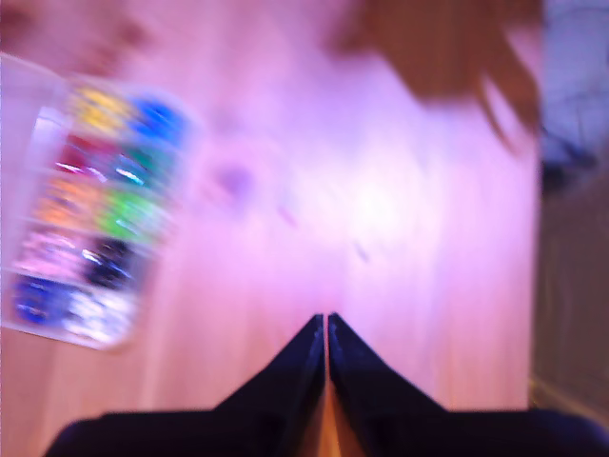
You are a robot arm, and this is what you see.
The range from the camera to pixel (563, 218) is 20.6 cm.
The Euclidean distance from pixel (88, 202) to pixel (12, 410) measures 10.8 cm.
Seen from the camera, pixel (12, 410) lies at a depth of 20.9 cm.
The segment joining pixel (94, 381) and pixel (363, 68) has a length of 20.6 cm.
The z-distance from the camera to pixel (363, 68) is 22.5 cm.
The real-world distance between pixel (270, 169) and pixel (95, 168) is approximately 8.5 cm.
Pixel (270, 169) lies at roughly 21.9 cm from the camera.
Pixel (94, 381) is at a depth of 20.8 cm.
